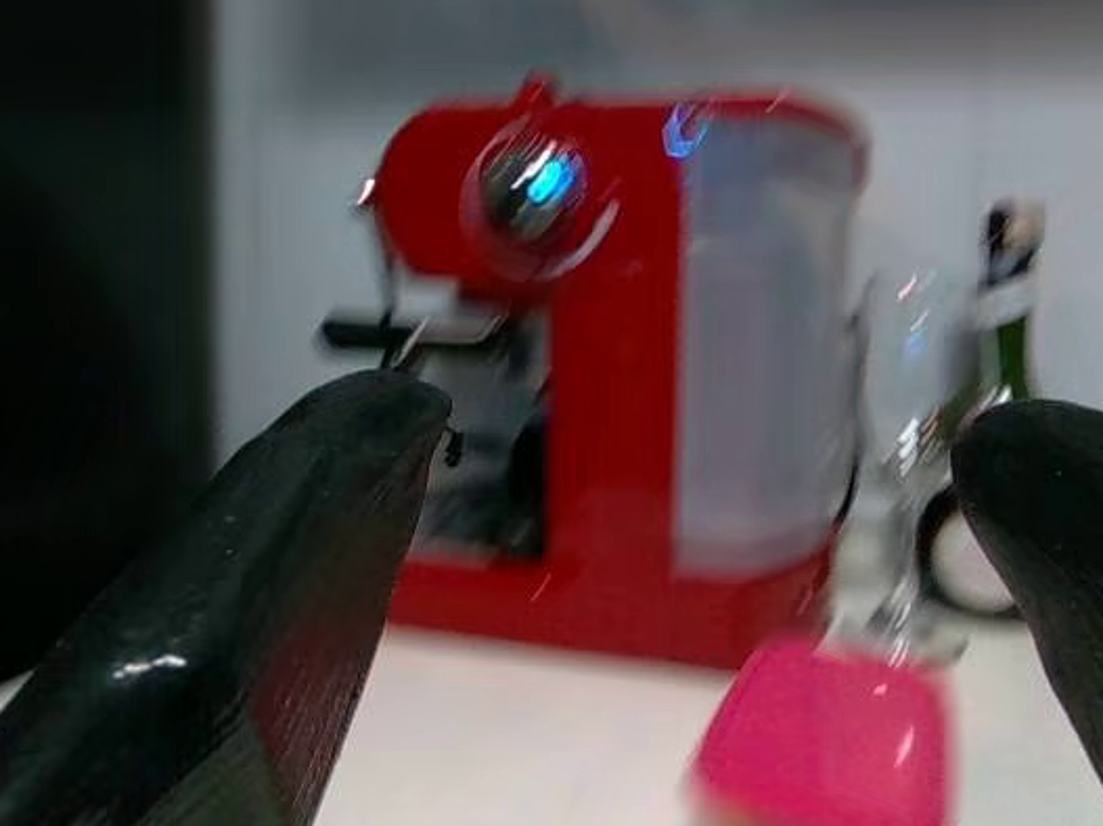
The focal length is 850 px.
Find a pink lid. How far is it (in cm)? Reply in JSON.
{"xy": [825, 745], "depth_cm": 22.6}
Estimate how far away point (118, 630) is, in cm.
5.7
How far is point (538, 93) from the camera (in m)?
0.41
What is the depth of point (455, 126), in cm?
41.1
